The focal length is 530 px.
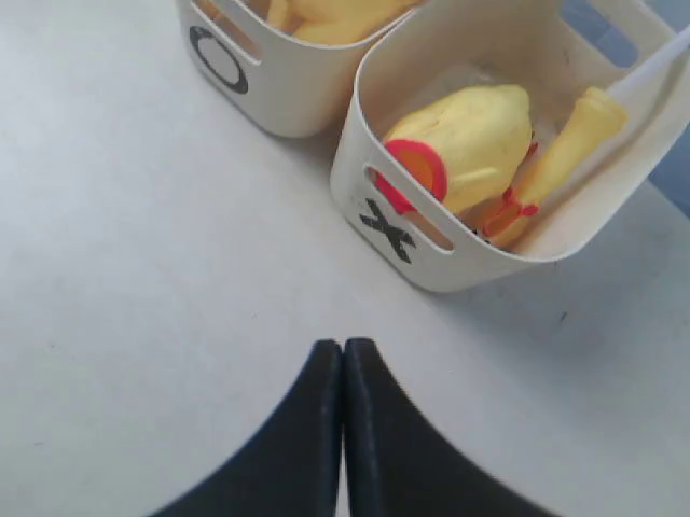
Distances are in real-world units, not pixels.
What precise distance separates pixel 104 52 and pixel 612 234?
1.569 ft

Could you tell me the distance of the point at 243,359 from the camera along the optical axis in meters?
0.393

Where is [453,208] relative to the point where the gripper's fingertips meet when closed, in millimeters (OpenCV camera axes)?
(72, -50, 226)

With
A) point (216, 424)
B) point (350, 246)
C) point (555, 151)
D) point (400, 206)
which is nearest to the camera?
point (400, 206)

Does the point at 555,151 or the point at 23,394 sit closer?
the point at 23,394

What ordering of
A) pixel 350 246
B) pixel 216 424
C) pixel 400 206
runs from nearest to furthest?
pixel 400 206
pixel 216 424
pixel 350 246

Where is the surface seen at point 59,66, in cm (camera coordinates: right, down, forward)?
(-23.3, -13.9, 43.9)

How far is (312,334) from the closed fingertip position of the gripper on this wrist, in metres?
0.293

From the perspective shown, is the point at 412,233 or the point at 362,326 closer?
the point at 412,233

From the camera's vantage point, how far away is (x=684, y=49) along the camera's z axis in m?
0.391

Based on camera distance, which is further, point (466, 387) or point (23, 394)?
point (466, 387)

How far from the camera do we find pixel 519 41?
47.8 cm

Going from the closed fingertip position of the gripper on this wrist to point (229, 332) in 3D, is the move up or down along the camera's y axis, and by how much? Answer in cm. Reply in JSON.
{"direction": "down", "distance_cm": 4.0}

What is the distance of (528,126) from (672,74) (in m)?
0.121

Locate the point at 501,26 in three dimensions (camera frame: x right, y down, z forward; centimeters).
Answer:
(13.7, -18.1, 46.3)

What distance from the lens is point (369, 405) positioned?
0.087 metres

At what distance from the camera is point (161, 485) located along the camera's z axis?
357 mm

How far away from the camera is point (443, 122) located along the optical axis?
34.7 cm

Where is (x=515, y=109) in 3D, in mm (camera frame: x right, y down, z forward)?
(117, -86, 364)

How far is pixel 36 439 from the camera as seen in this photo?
351mm

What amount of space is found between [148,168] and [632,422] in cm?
44.3

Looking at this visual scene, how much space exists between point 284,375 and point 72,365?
145mm

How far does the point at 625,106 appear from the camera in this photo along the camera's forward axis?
1.291 ft

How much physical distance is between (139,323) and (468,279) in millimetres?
238

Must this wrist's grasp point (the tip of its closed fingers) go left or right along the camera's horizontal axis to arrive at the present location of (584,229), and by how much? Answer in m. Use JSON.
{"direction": "right", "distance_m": 0.148}

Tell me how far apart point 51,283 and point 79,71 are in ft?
0.589

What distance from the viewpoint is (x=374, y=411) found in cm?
8.5
